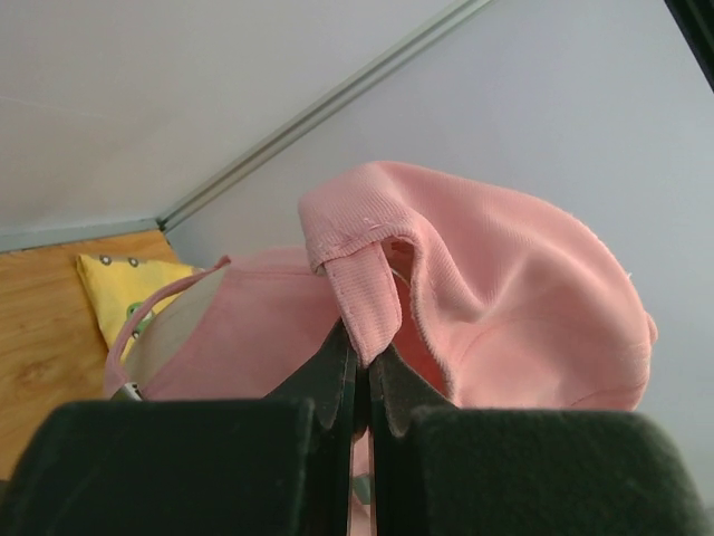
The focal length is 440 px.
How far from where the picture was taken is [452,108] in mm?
753

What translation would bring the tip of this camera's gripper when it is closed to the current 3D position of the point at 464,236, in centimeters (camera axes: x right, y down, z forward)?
(3.7, -3.1, 0.8)

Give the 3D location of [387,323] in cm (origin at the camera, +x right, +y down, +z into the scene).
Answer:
(0.6, 1.3, 11.5)

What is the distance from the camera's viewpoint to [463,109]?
749 millimetres

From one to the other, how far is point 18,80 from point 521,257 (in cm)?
40.8

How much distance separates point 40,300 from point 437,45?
2.324ft

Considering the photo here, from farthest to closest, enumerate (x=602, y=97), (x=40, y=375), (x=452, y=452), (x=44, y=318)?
(x=602, y=97) → (x=44, y=318) → (x=40, y=375) → (x=452, y=452)

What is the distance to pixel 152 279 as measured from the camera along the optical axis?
72.2 cm

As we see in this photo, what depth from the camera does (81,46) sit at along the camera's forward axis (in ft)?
1.139

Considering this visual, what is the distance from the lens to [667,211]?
2.361 feet

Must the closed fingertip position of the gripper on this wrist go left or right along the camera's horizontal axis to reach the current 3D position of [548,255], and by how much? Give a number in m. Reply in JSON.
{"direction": "right", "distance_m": 0.071}

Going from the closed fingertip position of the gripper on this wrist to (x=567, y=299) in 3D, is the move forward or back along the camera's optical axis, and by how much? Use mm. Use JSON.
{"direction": "forward", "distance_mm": 27}

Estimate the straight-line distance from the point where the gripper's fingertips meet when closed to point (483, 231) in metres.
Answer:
0.056

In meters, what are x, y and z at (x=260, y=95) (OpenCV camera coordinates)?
(-0.148, -0.253, 0.622)

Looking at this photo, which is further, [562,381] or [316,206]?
[562,381]

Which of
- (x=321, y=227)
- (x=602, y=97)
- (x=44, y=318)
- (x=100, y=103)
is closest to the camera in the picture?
(x=321, y=227)

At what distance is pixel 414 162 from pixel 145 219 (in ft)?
1.716

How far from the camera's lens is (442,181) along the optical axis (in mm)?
156

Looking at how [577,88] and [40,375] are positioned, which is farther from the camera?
[577,88]

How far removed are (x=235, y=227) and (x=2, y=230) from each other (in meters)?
0.383

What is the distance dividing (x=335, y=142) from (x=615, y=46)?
48.5 centimetres

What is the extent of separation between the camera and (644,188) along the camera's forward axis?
2.360ft

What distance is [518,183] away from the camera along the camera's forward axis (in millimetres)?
756

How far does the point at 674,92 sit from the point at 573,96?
5.90 inches

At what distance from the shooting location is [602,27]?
2.252 ft

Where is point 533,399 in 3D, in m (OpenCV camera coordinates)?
(0.075, 0.056, 0.191)

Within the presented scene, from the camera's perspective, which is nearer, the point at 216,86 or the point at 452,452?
the point at 452,452
